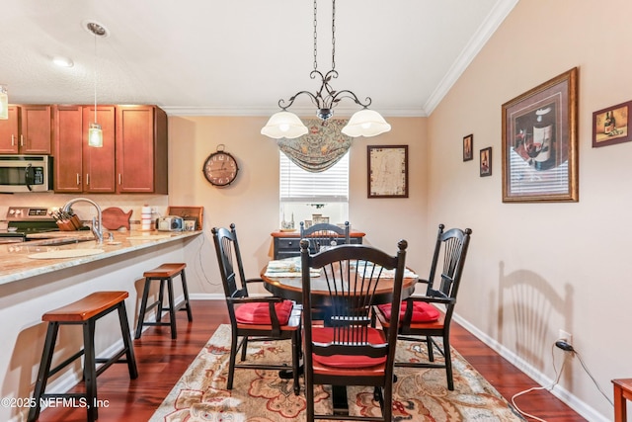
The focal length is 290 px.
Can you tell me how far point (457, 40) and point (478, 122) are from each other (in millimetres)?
757

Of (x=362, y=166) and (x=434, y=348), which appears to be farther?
(x=362, y=166)

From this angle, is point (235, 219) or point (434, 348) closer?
point (434, 348)

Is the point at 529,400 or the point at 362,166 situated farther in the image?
the point at 362,166

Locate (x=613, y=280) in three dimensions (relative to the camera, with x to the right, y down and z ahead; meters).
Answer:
(1.55, 0.36, 1.49)

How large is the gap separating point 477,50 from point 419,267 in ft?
8.50

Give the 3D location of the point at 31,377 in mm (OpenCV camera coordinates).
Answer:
(-1599, 931, 1604)

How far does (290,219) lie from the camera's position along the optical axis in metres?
3.95

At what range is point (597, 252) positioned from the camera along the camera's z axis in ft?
5.15

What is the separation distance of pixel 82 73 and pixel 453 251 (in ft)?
13.2

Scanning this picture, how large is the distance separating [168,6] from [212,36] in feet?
1.32

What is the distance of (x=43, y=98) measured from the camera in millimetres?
3578

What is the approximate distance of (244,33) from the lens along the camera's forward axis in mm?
2475

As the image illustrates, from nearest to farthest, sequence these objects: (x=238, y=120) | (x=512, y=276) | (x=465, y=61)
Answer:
(x=512, y=276) → (x=465, y=61) → (x=238, y=120)

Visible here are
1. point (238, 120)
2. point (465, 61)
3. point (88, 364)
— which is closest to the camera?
point (88, 364)

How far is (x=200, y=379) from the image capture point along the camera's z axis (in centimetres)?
202

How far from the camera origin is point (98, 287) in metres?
2.16

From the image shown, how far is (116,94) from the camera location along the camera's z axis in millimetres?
3475

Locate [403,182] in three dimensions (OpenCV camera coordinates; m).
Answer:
(1.19, -0.39, 3.90)

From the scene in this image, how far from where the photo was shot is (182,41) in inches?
101

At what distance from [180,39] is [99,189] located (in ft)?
7.25

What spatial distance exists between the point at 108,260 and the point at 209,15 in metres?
2.12

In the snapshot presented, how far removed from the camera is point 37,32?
95.3 inches
